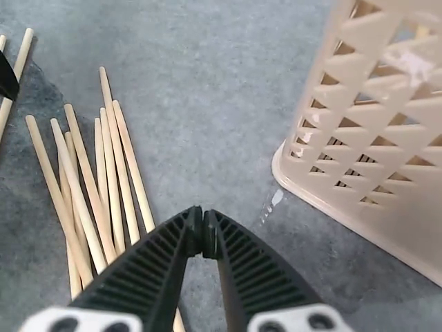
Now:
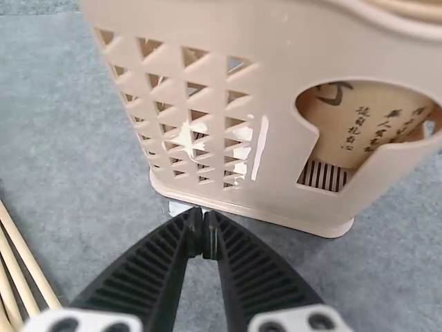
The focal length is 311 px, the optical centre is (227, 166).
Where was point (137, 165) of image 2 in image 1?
[261, 147]
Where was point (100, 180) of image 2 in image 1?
[221, 149]
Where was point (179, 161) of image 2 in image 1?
[328, 159]
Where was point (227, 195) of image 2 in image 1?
[357, 210]
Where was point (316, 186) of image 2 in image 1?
out of view
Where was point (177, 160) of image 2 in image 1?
[324, 157]
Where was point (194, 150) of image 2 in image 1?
[359, 154]
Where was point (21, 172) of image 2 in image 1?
[151, 118]
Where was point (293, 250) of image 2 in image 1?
[407, 292]
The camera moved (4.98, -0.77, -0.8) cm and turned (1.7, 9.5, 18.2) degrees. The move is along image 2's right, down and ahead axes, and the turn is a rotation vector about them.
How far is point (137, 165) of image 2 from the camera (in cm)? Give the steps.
Match in image 1: (261, 147)
Lens distortion: small
With the camera's turn undone = (261, 147) rotated by (-1.7, -9.5, -18.2) degrees = (204, 155)
Parallax in x = 204 - 137 = 67 px
Pixels from centre = 204 - 227 = -23 px
Depth = (focal length * move right - pixels from centre * move ahead) / parallax = (311 * 4.98 - (-23) * (-0.8)) / 67 = (1548.78 - 18.4) / 67 = 1530.38 / 67 = 22.8 cm
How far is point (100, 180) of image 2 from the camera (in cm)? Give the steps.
Match in image 1: (221, 149)
Lens distortion: small
With the camera's turn undone = (221, 149) rotated by (-1.7, -9.5, -18.2) degrees = (166, 169)
Parallax in x = 166 - 100 = 66 px
Pixels from centre = 166 - 227 = -61 px
Depth = (focal length * move right - pixels from centre * move ahead) / parallax = (311 * 4.98 - (-61) * (-0.8)) / 66 = (1548.78 - 48.8) / 66 = 1499.98 / 66 = 22.7 cm
